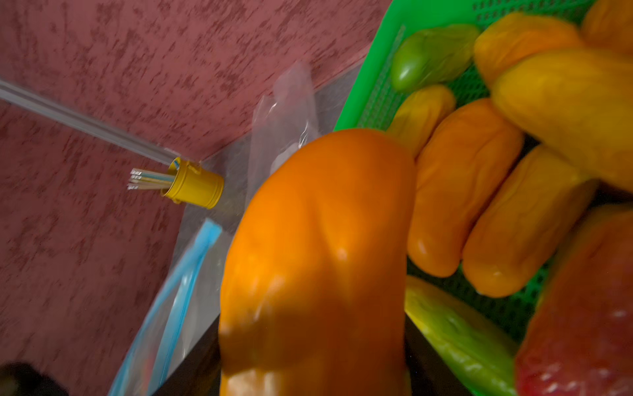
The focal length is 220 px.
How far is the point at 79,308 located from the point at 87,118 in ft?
1.529

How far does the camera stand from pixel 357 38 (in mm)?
391

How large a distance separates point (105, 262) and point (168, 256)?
0.503 ft

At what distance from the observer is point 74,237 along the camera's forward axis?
569 millimetres

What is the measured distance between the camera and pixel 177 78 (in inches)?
19.10

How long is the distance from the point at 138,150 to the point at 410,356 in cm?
87.3

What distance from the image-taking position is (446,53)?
0.225m

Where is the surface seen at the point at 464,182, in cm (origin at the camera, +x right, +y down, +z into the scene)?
(12.2, -0.8, 17.9)

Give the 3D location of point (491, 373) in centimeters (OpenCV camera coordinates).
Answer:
(11.9, 11.2, 14.8)

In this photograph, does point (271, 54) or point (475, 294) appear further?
point (271, 54)

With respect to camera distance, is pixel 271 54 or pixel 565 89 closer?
pixel 565 89

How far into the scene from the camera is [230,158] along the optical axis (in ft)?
2.059

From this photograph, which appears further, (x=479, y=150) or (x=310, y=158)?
(x=479, y=150)

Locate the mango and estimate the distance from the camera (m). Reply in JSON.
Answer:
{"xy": [318, 247], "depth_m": 0.065}

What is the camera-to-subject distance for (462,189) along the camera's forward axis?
0.180 metres

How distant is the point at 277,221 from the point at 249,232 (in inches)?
0.44

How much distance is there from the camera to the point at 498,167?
17.5cm

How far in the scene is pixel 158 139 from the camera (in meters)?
0.704
